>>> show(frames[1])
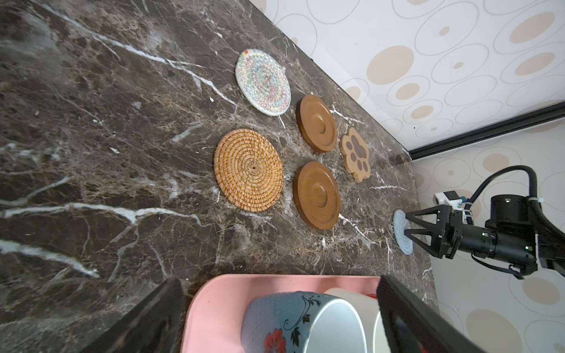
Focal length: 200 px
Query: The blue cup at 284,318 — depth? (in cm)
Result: 16.2
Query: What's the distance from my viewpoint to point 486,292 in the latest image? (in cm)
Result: 57.1
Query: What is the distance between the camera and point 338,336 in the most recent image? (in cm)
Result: 18.7
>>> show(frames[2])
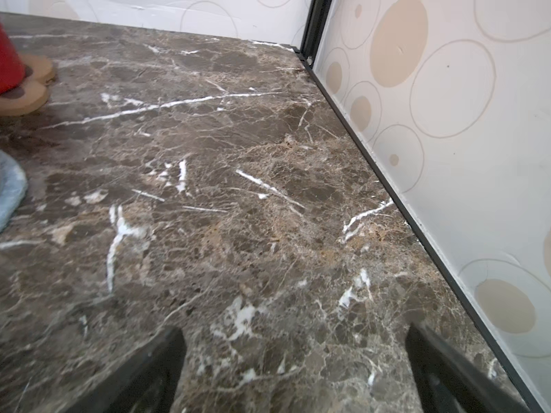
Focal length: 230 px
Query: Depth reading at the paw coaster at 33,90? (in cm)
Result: 26.0
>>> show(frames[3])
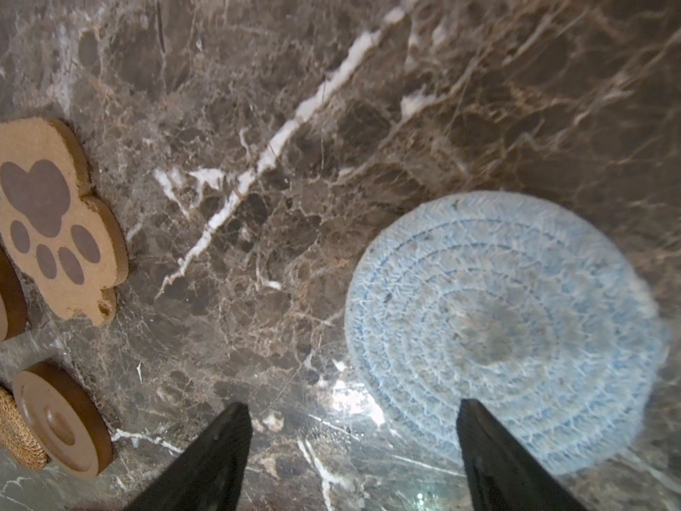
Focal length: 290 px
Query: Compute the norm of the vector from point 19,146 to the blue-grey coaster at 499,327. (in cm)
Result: 26.6
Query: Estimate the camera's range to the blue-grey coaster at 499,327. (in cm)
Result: 9.9
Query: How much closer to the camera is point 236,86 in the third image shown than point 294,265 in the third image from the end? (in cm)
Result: 16.2
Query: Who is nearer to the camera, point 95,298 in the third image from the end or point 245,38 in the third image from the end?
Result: point 95,298 in the third image from the end
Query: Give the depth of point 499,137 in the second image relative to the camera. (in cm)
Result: 22.8
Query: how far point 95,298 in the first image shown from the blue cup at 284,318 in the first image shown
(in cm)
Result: 14.7
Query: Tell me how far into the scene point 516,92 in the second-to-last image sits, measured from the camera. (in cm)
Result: 21.1
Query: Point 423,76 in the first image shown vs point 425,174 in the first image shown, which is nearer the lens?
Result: point 423,76 in the first image shown
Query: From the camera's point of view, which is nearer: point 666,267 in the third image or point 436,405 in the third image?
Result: point 666,267 in the third image
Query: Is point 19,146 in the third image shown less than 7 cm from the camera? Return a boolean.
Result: false
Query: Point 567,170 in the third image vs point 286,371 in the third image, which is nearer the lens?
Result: point 567,170 in the third image
